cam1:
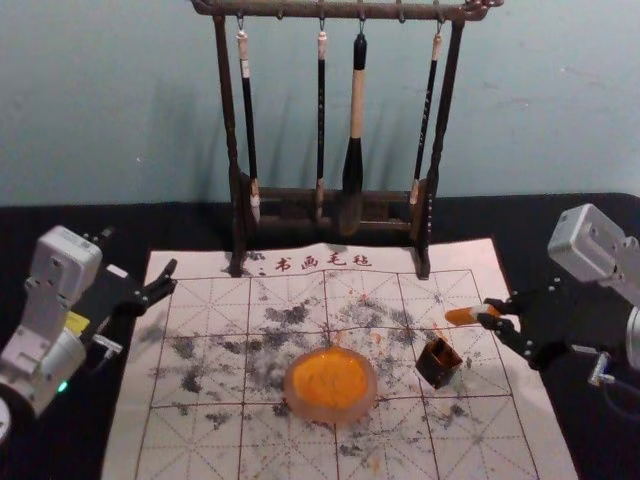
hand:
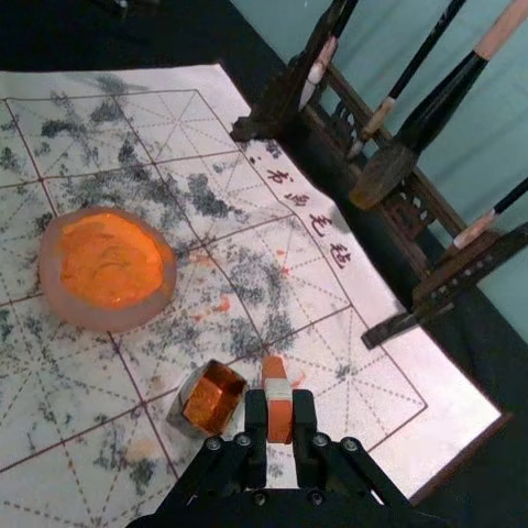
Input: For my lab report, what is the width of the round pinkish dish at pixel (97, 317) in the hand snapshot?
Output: 9.2 cm
